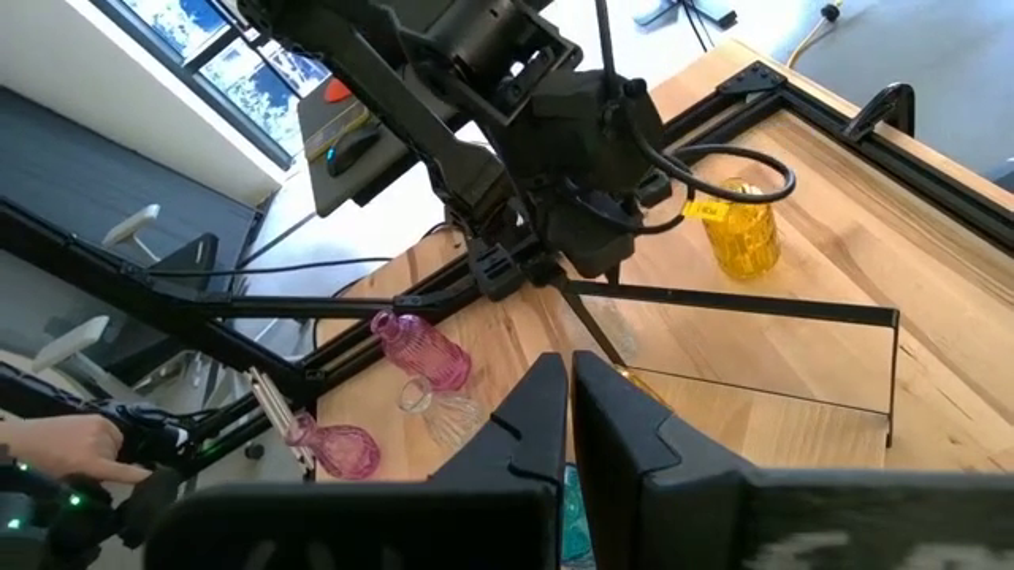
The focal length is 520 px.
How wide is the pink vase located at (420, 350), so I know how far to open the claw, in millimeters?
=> 58 millimeters
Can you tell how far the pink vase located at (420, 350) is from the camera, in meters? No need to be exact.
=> 0.57 meters
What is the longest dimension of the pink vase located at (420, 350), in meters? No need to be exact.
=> 0.13 meters
